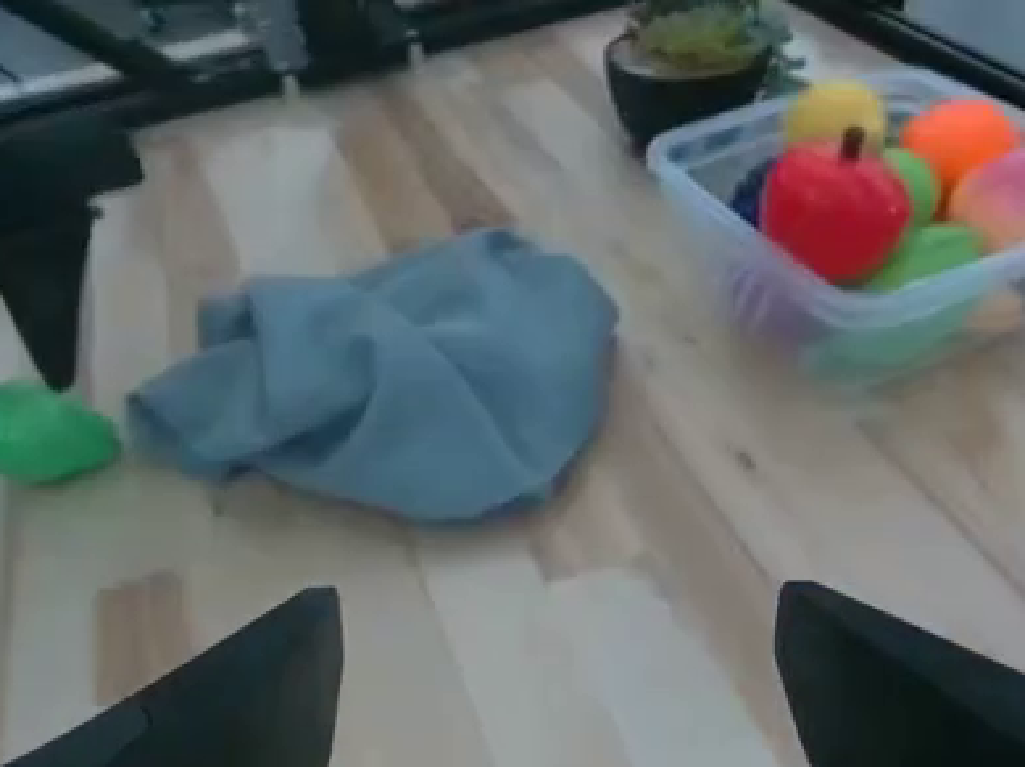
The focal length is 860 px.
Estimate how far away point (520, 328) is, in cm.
37.5
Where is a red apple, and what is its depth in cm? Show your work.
Location: (833, 206)
Opposite edges: (784, 153), (887, 256)
Span in the image = sqrt((887 - 784)**2 + (256 - 153)**2) = 146 px
Physical span ~ 5.8 cm
Depth = focal length * physical span / span in the image = 860 * 5.8 / 146 = 34.2 cm
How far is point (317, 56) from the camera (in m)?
0.694
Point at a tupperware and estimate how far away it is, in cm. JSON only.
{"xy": [899, 214], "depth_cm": 33.6}
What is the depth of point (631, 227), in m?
0.502
